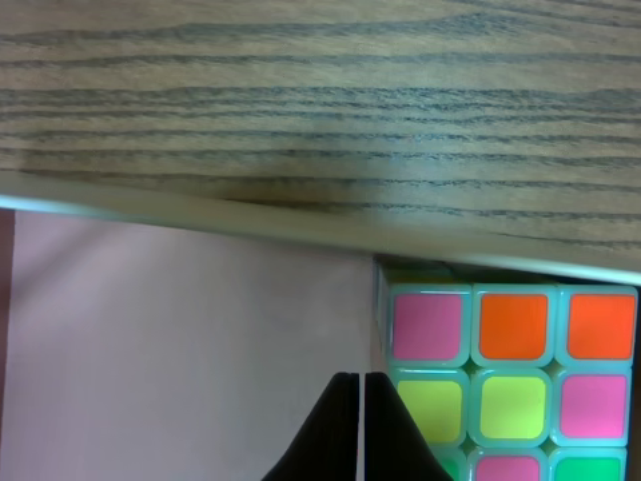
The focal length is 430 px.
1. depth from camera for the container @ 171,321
15.5 cm.
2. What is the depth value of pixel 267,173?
15.0 cm.
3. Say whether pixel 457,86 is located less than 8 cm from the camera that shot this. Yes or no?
No.
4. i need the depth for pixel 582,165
14.3 cm.
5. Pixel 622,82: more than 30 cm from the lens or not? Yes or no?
No.
